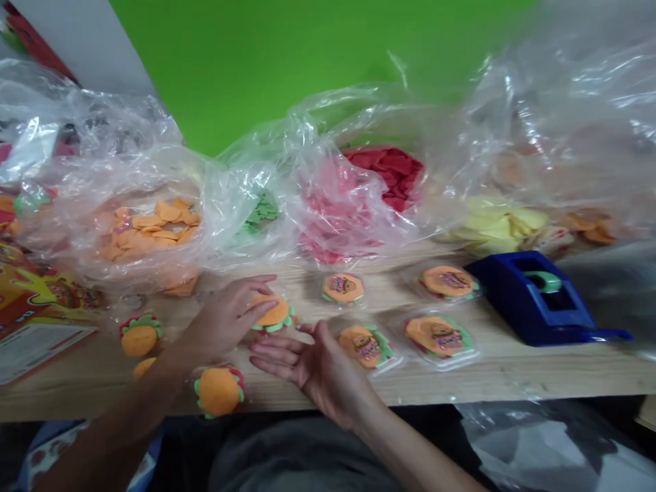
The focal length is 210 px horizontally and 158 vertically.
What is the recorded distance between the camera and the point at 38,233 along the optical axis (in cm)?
26.5

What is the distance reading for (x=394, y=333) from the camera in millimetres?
354

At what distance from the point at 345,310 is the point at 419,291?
12.4cm

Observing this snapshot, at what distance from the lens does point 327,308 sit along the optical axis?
0.378 metres

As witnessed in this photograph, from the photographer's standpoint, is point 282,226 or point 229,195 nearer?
point 229,195

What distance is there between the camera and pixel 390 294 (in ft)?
1.337

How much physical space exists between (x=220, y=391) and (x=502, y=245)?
0.515 m

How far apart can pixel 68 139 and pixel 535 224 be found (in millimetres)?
1141

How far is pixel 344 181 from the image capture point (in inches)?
12.81

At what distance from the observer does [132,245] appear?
376 millimetres

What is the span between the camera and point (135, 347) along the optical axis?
245 millimetres

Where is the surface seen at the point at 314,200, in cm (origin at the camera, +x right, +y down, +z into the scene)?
(-2.4, -10.1, 37.4)

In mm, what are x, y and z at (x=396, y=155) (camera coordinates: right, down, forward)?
(131, -252, 528)

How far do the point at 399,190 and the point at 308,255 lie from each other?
249mm

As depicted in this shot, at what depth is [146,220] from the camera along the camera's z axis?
42.3cm

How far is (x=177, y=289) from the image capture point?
0.328 m

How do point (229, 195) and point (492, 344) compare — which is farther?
point (492, 344)

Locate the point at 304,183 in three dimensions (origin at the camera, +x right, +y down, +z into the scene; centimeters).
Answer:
(-3.9, -13.4, 35.3)

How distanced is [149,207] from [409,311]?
654 millimetres

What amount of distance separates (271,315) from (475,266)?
349 mm
